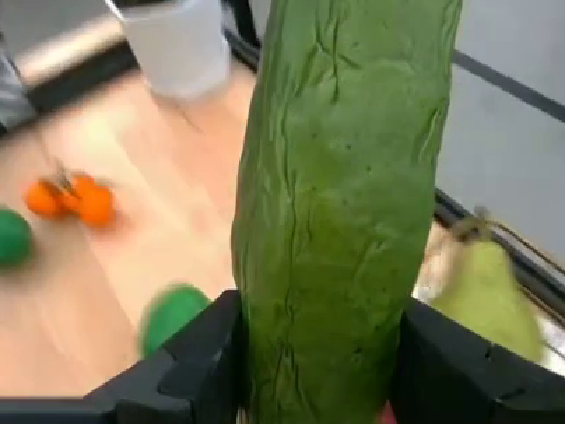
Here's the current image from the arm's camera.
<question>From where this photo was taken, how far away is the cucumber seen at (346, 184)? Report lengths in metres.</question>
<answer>0.078m</answer>
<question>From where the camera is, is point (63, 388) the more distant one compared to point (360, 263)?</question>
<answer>yes</answer>
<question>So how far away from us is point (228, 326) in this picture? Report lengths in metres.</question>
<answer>0.081m</answer>
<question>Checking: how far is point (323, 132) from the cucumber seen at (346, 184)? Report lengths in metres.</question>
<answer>0.010m</answer>
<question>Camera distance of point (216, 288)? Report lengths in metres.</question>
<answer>0.442m</answer>
